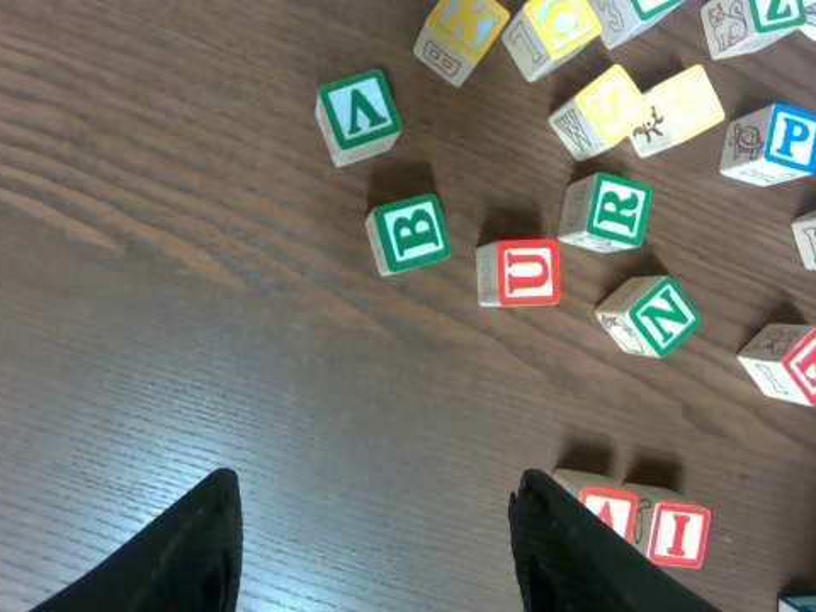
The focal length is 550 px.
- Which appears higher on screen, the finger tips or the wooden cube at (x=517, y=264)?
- the wooden cube at (x=517, y=264)
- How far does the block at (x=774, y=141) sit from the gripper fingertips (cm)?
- 29.1 cm
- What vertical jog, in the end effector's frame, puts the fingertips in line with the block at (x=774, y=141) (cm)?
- 2.6 cm up
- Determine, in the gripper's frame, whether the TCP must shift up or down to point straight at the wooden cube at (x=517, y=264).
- down
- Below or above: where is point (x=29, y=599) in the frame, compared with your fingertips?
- below
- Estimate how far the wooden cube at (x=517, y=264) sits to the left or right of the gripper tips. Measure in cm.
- 6.7 cm to the right
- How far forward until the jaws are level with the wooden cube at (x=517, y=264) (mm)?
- 166 mm
